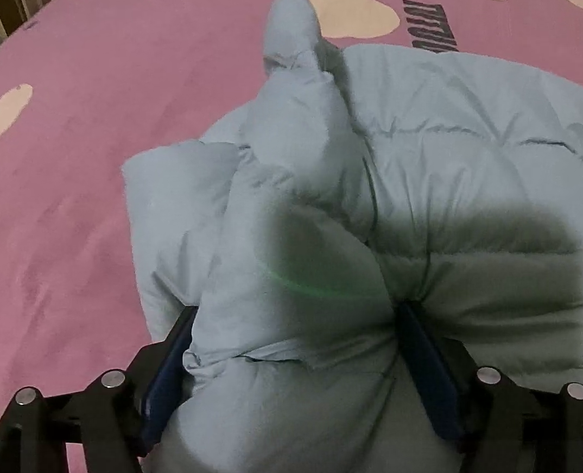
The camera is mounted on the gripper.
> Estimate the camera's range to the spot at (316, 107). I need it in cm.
About 10.7 cm from the camera.
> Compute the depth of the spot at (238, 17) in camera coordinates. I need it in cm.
Approximately 22.6 cm.
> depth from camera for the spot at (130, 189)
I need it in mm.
The depth is 124 mm.
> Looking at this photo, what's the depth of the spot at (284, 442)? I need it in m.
0.069 m.
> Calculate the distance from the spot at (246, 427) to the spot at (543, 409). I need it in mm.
It's about 73 mm.
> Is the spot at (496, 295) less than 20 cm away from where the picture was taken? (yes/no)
yes
